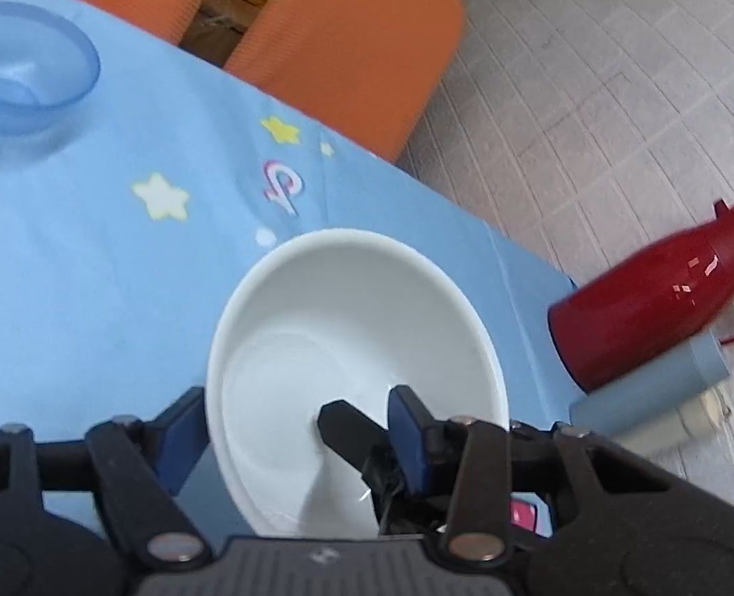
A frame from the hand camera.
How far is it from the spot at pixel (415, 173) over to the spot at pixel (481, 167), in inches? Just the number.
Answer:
7.6
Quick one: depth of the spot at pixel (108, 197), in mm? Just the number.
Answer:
260
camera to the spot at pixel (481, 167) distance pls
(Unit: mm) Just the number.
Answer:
967
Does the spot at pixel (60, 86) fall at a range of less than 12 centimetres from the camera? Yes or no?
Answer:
No
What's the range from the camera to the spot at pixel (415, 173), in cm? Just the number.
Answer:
111.7
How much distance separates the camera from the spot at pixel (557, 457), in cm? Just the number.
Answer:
9.4
